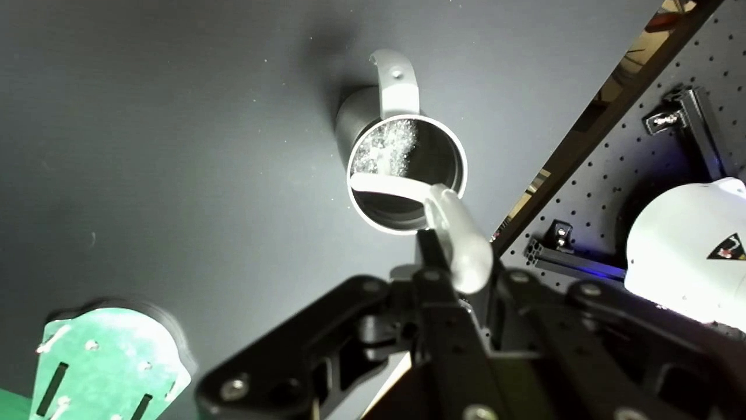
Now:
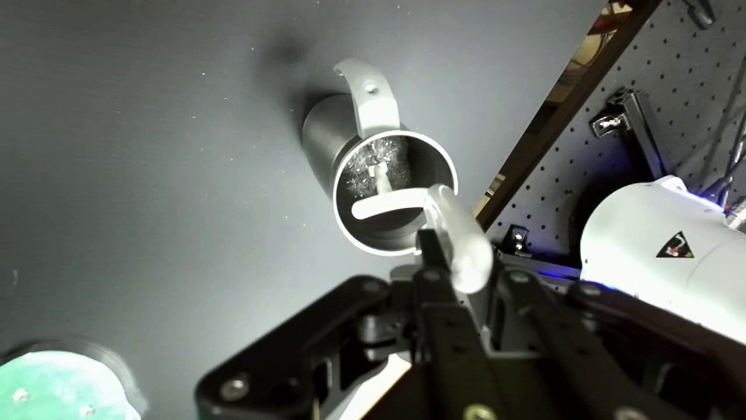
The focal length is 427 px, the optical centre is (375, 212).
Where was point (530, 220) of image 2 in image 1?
[574, 217]
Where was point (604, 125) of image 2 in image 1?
[658, 122]
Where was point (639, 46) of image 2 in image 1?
[701, 41]
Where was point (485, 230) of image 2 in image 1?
[524, 224]
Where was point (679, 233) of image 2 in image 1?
[734, 235]
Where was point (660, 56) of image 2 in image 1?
[724, 52]
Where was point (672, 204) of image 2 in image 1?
[729, 206]
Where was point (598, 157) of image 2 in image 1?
[650, 155]
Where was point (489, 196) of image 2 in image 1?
[531, 192]
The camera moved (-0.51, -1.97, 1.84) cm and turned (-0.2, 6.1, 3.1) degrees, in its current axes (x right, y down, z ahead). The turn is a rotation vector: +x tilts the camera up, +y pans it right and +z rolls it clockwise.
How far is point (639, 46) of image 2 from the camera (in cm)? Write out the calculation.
In image 1: (701, 41)
Lens distortion: small
Corrected for the turn = (701, 41) rotated by (0.2, -6.1, -3.1) degrees = (626, 36)
Disparity in x = 626 - 639 = -13 px
Pixels from centre = 626 - 375 = 251 px
Depth = (focal length * move right - pixels from centre * move ahead) / disparity = (427 * (-0.51) - 251 * 1.84) / (-13) = (-217.77 - 461.84) / (-13) = -679.61 / (-13) = 52.3 cm
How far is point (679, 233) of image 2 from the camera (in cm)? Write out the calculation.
In image 1: (734, 235)
Lens distortion: small
Corrected for the turn = (734, 235) rotated by (0.2, -6.1, -3.1) degrees = (663, 215)
Disparity in y = 215 - 233 = -18 px
Pixels from centre = 215 - 212 = 3 px
Depth = (focal length * move down - pixels from centre * move ahead) / disparity = (427 * (-1.97) - 3 * 1.84) / (-18) = (-841.19 - 5.52) / (-18) = -846.71 / (-18) = 47.0 cm
